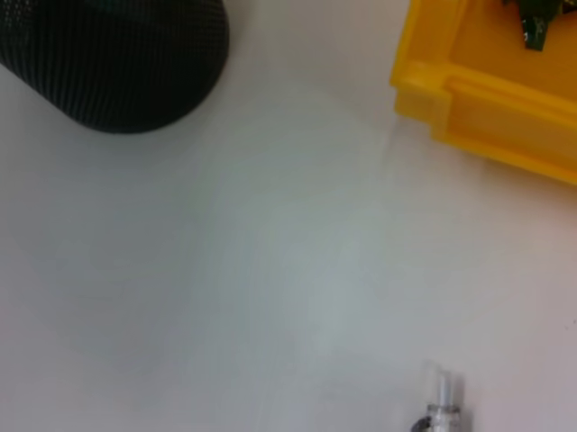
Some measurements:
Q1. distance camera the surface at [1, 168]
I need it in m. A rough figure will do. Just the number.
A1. 0.22

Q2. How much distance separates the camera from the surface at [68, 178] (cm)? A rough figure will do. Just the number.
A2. 22

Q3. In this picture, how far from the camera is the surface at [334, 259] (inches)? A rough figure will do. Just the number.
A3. 8

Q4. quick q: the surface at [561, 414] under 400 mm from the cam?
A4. Yes.

